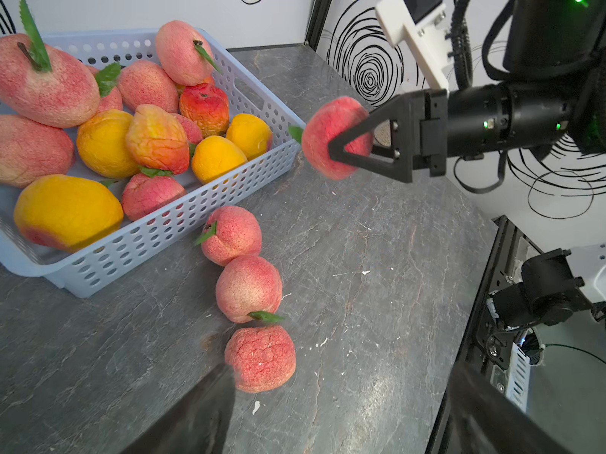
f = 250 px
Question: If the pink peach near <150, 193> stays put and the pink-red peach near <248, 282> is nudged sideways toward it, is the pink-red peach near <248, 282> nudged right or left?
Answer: Left

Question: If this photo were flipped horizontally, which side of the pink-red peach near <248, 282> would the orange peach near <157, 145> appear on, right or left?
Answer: Right

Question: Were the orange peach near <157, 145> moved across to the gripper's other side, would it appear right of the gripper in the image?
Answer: Yes

